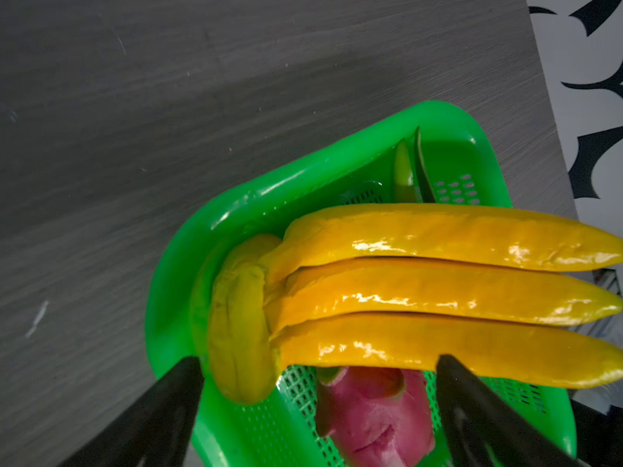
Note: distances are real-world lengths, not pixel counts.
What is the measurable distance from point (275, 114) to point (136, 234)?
0.483ft

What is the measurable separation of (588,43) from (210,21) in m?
0.572

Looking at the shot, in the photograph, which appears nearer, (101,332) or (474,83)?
(101,332)

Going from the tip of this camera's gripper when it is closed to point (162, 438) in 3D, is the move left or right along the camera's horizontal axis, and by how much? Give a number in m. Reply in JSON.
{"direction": "left", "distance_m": 0.044}

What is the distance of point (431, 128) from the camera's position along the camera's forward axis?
0.615 feet

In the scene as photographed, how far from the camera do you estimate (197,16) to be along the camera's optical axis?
20.8 cm

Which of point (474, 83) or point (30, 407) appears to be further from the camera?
point (474, 83)

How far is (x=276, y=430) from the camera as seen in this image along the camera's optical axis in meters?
0.208

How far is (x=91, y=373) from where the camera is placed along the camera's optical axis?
7.39 inches

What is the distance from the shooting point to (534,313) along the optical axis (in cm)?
12.7

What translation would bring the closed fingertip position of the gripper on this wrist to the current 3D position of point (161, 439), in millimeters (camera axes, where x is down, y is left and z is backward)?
(9, 45, 17)

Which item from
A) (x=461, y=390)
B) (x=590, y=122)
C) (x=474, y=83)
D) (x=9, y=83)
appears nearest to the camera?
(x=461, y=390)

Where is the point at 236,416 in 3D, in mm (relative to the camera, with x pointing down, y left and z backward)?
(92, 40, -145)

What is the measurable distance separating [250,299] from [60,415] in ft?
0.592

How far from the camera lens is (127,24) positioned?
190 mm

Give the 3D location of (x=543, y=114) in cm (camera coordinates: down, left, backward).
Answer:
(-18.1, -37.6, -41.0)

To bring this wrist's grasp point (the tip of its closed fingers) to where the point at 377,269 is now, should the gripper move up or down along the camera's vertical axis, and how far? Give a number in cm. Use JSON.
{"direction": "up", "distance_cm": 3.1}

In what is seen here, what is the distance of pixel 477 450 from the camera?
0.079 meters

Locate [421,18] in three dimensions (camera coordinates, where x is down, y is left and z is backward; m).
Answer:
(-0.244, -0.133, -0.304)

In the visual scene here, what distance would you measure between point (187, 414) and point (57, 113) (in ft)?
0.672

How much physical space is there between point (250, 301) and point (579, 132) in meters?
0.641

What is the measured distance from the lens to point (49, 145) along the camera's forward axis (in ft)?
0.573

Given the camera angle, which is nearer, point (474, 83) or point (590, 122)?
point (474, 83)

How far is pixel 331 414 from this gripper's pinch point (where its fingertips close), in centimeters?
11.4

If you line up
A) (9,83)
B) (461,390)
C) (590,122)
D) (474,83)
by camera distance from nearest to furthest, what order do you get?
(461,390) < (9,83) < (474,83) < (590,122)

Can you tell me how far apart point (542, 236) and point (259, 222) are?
0.143 metres

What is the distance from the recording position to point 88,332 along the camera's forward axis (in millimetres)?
186
